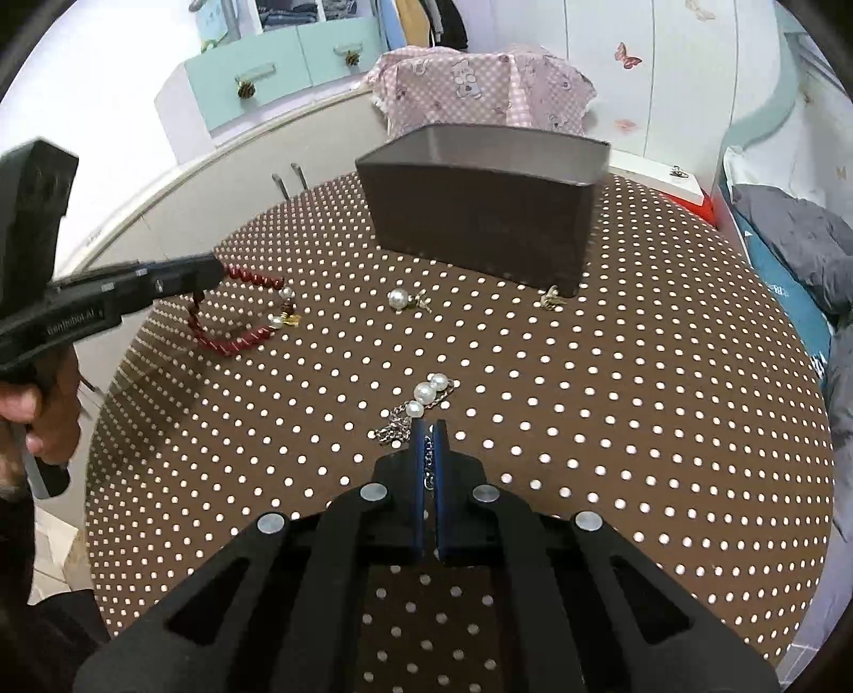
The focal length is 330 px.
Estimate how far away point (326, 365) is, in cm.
16.6
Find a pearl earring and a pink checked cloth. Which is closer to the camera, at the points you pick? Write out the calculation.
Pearl earring: at (401, 299), depth ≈ 18.1 cm
Pink checked cloth: at (520, 87), depth ≈ 64.9 cm
Compare the depths: 18.1 < 64.9
Answer: pearl earring
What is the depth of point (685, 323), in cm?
14.7
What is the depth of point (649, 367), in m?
0.135
